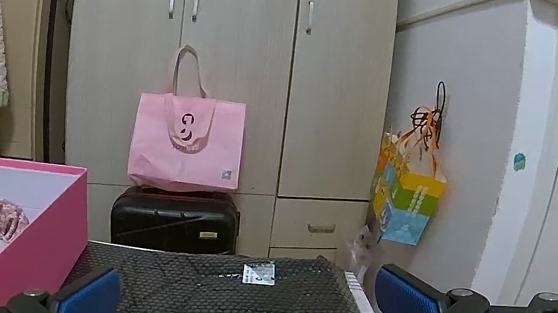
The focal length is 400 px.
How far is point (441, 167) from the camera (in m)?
0.923
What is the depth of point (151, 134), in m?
1.110
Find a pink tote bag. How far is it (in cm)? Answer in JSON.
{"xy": [187, 146], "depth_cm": 111.5}
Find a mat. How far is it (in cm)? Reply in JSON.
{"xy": [231, 306], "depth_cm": 43.5}
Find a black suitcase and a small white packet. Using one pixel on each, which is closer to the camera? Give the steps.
Black suitcase: pixel (175, 221), depth ≈ 106.4 cm
Small white packet: pixel (259, 273), depth ≈ 50.5 cm
Compare the depths: 50.5 < 106.4
Closer to the camera: small white packet
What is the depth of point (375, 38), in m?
1.215
